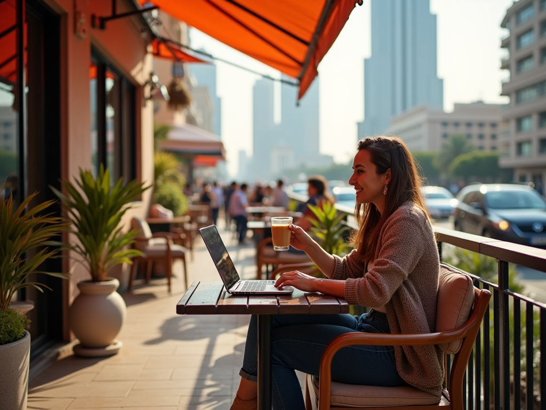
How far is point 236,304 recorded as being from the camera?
205 centimetres

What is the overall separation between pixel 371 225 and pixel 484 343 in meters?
0.76

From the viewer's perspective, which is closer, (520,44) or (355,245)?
(355,245)

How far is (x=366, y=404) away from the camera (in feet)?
6.80

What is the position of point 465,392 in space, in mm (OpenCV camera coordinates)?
(1007, 979, 2783)

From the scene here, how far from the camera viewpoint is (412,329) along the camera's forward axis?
2.14m

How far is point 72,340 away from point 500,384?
361cm

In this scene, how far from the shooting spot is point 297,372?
13.5 feet

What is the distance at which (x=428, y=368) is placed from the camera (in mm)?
2104

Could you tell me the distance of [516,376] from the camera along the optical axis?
2074 mm

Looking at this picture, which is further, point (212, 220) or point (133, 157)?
point (212, 220)

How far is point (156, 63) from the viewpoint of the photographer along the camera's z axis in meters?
24.2

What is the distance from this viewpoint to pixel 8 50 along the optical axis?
3.81 meters

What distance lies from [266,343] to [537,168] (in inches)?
2355

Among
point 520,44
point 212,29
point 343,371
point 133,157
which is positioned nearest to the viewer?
point 343,371

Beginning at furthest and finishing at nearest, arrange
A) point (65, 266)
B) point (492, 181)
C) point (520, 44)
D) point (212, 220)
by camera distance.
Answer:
point (492, 181), point (520, 44), point (212, 220), point (65, 266)

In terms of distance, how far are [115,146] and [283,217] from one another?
17.9 ft

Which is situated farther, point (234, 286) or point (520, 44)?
point (520, 44)

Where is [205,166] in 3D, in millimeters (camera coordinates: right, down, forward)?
(-4607, -2640, 36375)

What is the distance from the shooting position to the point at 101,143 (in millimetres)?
6363

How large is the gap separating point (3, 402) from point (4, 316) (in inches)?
15.8

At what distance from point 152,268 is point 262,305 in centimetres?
616

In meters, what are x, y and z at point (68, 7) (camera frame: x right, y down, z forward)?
(-1.74, -1.68, 4.54)
